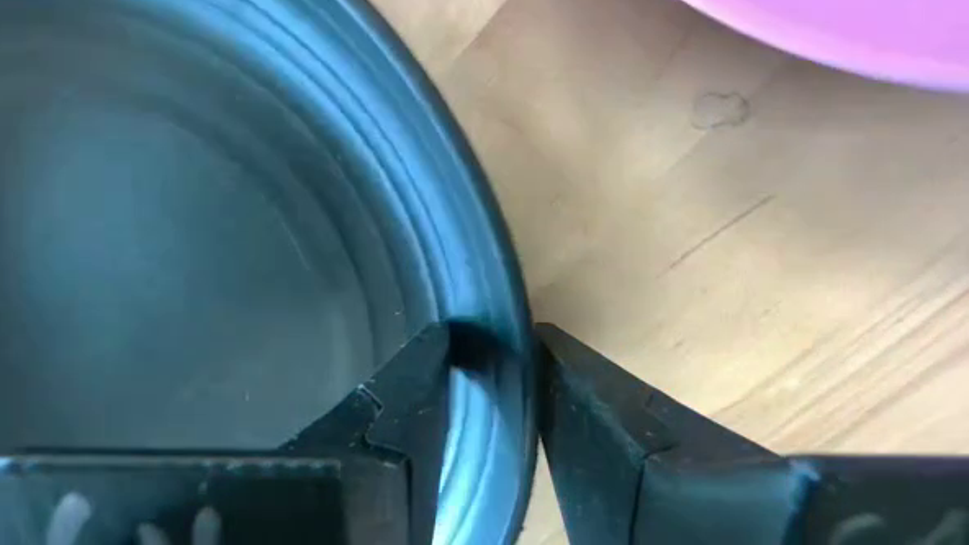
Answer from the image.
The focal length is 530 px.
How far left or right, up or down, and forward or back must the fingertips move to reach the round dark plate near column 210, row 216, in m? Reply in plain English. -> Roughly 0.059m to the left, 0.026m up and 0.007m forward.
